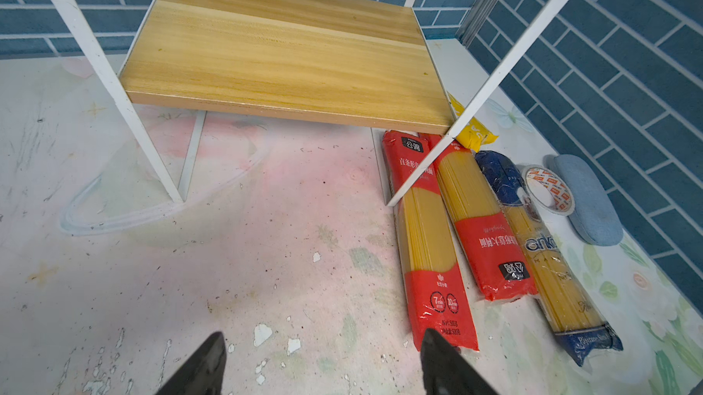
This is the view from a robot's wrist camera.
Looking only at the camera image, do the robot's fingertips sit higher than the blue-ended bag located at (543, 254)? No.
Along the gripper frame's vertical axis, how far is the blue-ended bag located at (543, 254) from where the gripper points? 15.2cm down.
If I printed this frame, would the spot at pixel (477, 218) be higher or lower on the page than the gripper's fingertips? Higher.
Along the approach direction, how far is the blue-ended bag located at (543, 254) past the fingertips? About 21.5cm.
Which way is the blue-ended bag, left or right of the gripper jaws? Right.
